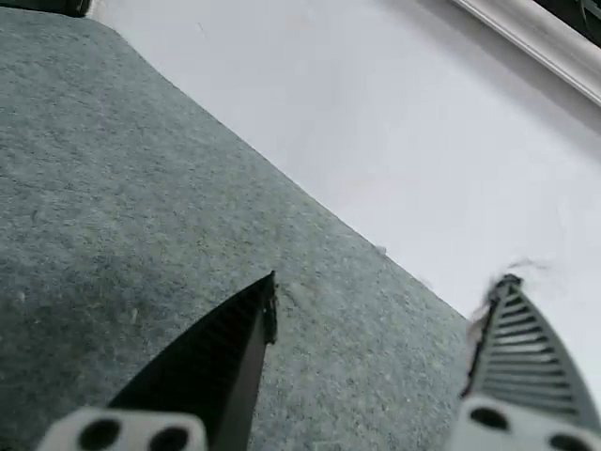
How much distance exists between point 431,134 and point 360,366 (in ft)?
0.810

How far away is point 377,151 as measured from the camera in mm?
463

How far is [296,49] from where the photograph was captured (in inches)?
18.11

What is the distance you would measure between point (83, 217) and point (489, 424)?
280 millimetres

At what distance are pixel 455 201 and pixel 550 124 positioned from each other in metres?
0.111

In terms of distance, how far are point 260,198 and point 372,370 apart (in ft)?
0.662

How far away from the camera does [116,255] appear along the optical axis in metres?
0.277

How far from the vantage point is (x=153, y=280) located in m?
0.278

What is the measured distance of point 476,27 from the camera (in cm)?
39.2

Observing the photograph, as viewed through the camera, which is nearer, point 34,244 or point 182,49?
point 34,244

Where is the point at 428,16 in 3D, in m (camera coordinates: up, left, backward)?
(0.199, -0.122, -0.403)

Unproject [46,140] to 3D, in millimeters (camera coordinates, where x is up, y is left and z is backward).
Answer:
(65, 194, -324)

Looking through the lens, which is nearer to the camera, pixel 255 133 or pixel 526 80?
pixel 526 80

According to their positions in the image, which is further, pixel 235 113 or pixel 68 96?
pixel 235 113

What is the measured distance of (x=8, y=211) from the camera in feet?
0.844

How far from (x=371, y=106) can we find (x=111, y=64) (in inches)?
11.74

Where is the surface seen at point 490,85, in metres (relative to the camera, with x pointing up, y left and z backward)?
(0.133, -0.180, -0.402)

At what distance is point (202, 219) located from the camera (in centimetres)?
35.7

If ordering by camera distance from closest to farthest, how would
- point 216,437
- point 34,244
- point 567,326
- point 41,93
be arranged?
point 216,437 → point 34,244 → point 41,93 → point 567,326

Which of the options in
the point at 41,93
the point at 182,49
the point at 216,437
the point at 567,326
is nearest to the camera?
the point at 216,437

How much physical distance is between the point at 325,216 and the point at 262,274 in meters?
0.163

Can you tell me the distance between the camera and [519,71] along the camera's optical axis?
39.0 centimetres

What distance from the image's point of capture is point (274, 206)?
442 millimetres
